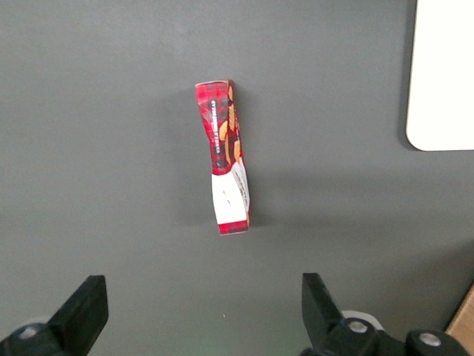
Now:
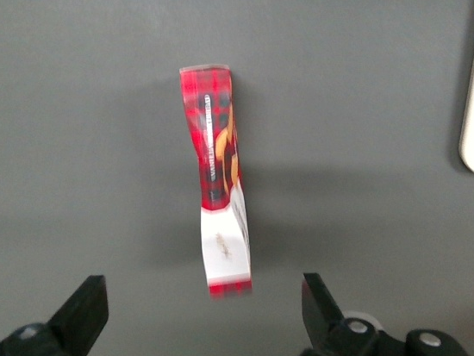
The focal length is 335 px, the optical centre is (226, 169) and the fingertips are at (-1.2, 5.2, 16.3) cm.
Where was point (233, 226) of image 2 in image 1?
[233, 185]
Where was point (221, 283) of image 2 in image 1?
[226, 223]
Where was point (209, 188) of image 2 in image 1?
[216, 159]
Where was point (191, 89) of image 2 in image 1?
[203, 96]
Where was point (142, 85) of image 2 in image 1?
[171, 93]
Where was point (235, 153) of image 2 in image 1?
[238, 140]
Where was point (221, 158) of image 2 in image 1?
[224, 139]
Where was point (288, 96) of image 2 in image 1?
[276, 98]
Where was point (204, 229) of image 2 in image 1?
[213, 188]
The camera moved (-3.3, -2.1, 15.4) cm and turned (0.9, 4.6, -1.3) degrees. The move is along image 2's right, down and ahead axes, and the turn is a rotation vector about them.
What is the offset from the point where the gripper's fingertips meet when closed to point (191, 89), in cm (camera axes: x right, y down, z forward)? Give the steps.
In image 1: (203, 96)
Lens distortion: small, but the shift is too small to rely on once the turn is undone
Estimated depth ≈ 29.1 cm
Right of the camera = (x - centre x) · depth / focal length = (191 - 226) · 29.1 / 335 = -3.0 cm
Down from the camera = (y - centre y) · depth / focal length = (89 - 169) · 29.1 / 335 = -6.9 cm
Offset = (right, down, depth) - fingertips = (-3.0, -6.9, 29.1) - (-1.2, 5.2, 16.3) = (-1.8, -12.1, 12.8) cm
If I closed now, would that point be between the fingertips? no
